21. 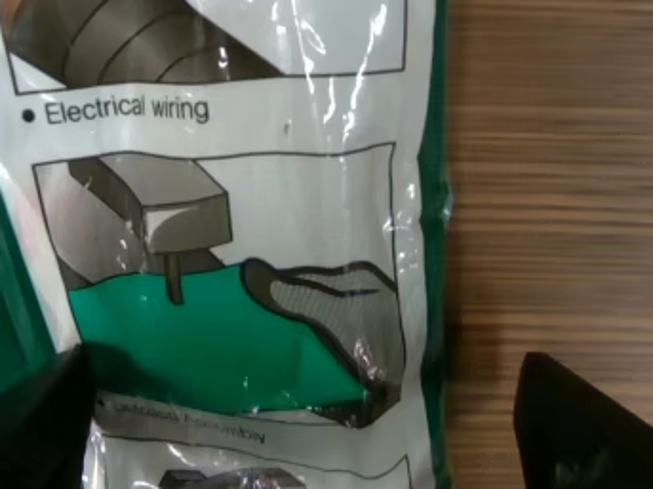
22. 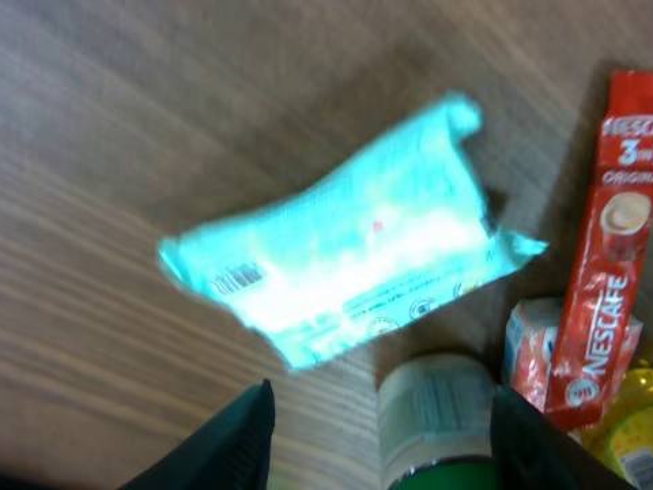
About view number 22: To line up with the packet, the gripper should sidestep right.
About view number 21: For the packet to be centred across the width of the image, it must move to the right.
